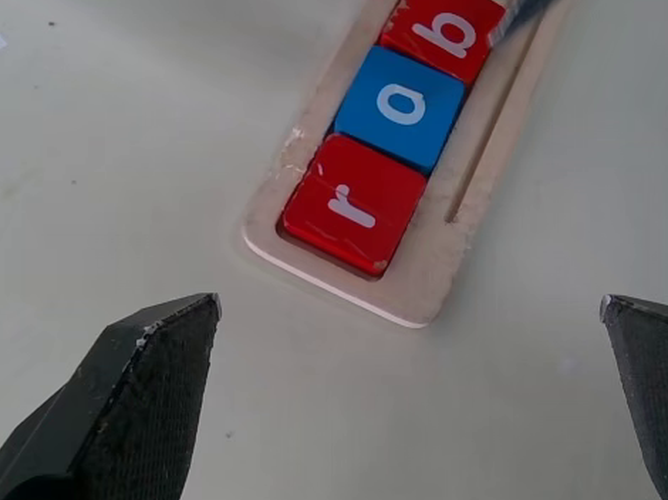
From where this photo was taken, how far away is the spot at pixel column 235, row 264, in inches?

The camera is 6.0 in from the spot at pixel column 235, row 264.

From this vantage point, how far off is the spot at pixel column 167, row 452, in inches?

About 3.0 in from the camera.

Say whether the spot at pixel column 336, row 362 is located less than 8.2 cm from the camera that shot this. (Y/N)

N

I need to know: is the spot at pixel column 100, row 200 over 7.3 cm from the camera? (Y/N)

Y

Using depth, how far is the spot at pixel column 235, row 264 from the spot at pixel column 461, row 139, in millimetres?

approx 75 mm

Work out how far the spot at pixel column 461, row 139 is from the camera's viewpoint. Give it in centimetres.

Close to 16.5 cm.

